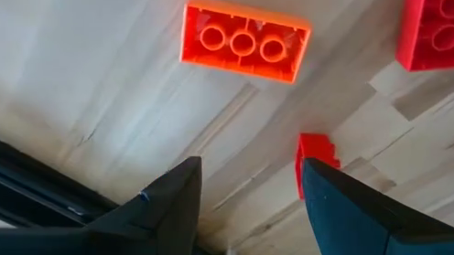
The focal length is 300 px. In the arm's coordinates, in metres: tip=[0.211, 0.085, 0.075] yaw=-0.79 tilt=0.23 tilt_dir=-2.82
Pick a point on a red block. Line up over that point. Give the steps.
Red block: pixel (450, 15)
Spot straight below the gripper: (261, 73)
Offset right in the image ~ 0.087 m
Offset up in the image ~ 0.042 m
Image right, in the arm's axes = (cos(yaw), sin(yaw)) = (cos(-0.79), sin(-0.79)) = (0.704, -0.710)
Image up, in the arm's axes = (-sin(yaw), cos(yaw)) = (0.710, 0.704)
Move = offset right * image right + offset up * image up = 0.087 * (0.704, -0.710) + 0.042 * (0.710, 0.704) = (0.091, -0.032) m
Goal = tip + move = (0.211, 0.085) + (0.091, -0.032) = (0.302, 0.053) m
Distance to move = sqrt(0.091**2 + (-0.032)**2) = 0.096 m
Lined up to begin with (within 0.02 m)? 0.096 >= 0.02, so no
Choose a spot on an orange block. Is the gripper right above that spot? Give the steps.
Orange block: pixel (244, 40)
Spot straight below the gripper: (261, 73)
Offset right in the image ~ -0.011 m
Offset up in the image ~ 0.026 m
Image right, in the arm's axes = (cos(yaw), sin(yaw)) = (cos(-0.79), sin(-0.79)) = (0.704, -0.710)
Image up, in the arm's axes = (-sin(yaw), cos(yaw)) = (0.710, 0.704)
Move = offset right * image right + offset up * image up = -0.011 * (0.704, -0.710) + 0.026 * (0.710, 0.704) = (0.011, 0.026) m
Goal = tip + move = (0.211, 0.085) + (0.011, 0.026) = (0.222, 0.111) m
Distance to move = sqrt(0.011**2 + 0.026**2) = 0.028 m
Lined up (within 0.02 m)? 0.028 >= 0.02, so no
